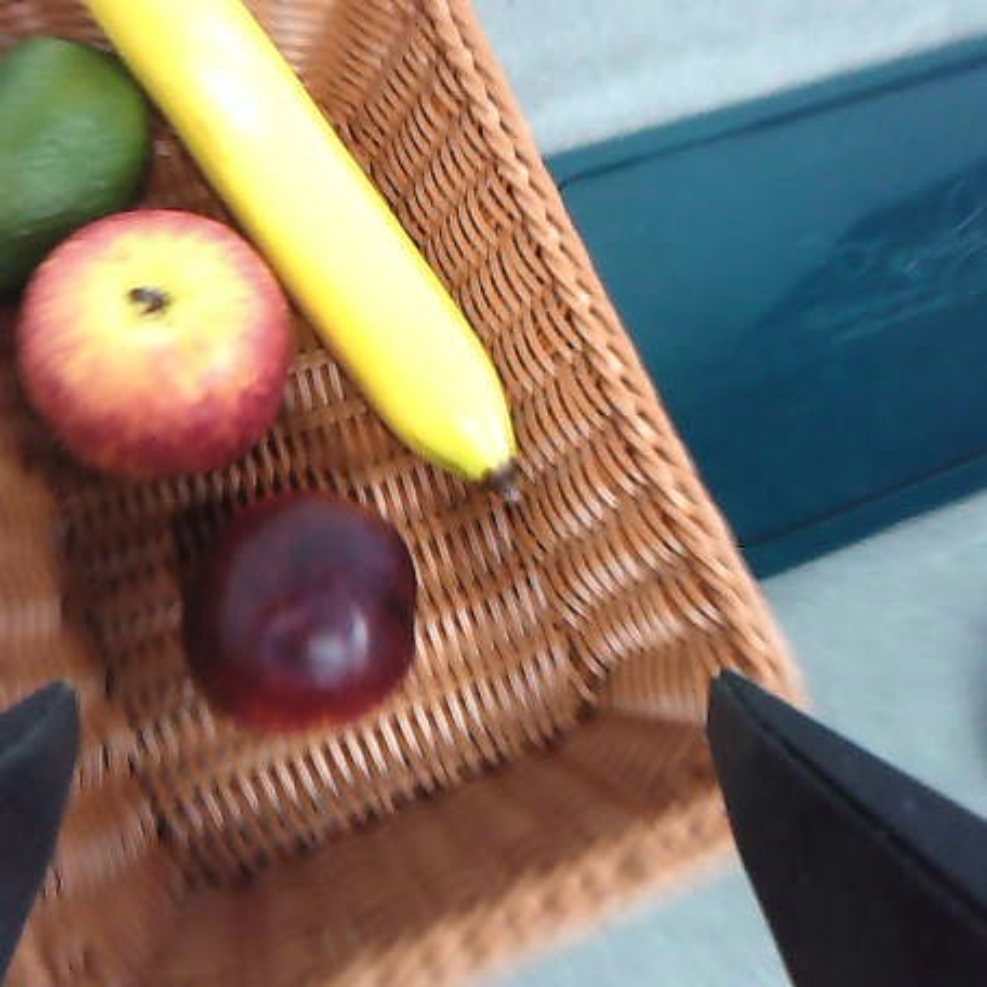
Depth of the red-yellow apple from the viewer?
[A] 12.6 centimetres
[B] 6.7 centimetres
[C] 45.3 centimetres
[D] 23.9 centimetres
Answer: [D] 23.9 centimetres
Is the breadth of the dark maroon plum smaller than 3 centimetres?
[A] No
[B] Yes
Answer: [A] No
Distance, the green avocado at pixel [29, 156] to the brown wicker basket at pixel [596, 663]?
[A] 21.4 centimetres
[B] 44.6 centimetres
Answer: [A] 21.4 centimetres
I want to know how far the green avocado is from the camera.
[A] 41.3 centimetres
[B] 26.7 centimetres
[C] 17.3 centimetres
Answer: [B] 26.7 centimetres
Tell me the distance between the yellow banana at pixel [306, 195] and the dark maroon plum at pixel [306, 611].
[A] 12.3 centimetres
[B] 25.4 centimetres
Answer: [A] 12.3 centimetres
